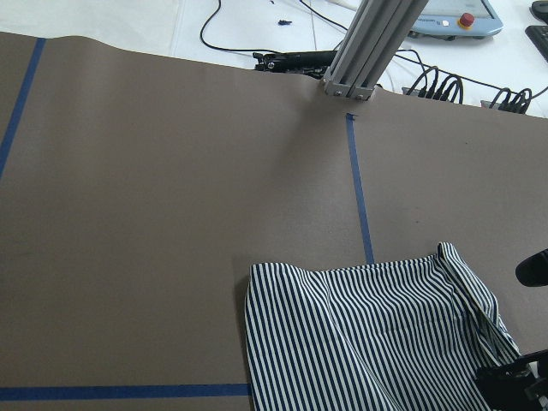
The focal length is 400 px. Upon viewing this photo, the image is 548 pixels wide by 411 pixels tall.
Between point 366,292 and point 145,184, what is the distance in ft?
0.884

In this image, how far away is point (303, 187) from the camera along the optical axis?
1.576 ft

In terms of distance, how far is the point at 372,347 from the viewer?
406 millimetres

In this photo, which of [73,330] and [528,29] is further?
[528,29]

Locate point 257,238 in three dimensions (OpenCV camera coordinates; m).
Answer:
(-0.018, 0.034, 0.436)

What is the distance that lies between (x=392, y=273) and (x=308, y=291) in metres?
0.109

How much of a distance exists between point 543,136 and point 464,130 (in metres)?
0.151

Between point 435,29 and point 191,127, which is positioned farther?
point 435,29

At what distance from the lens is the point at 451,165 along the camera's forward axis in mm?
557

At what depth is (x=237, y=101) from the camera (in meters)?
0.516

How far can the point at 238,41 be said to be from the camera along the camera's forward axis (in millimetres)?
717

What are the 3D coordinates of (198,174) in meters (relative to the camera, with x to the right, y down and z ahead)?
(-0.087, -0.038, 0.454)

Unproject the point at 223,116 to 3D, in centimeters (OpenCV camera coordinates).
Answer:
(-6.4, -11.4, 50.0)

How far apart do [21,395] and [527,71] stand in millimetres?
1057

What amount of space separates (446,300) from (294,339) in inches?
7.06

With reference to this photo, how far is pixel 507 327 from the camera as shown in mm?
460

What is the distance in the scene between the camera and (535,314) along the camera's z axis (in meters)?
0.477

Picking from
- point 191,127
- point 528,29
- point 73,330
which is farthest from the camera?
point 528,29

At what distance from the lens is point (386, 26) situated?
46.8cm

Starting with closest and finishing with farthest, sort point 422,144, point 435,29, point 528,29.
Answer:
1. point 422,144
2. point 435,29
3. point 528,29

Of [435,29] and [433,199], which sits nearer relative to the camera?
[433,199]

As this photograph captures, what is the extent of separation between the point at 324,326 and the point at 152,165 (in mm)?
254

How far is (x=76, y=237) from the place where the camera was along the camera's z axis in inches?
15.36
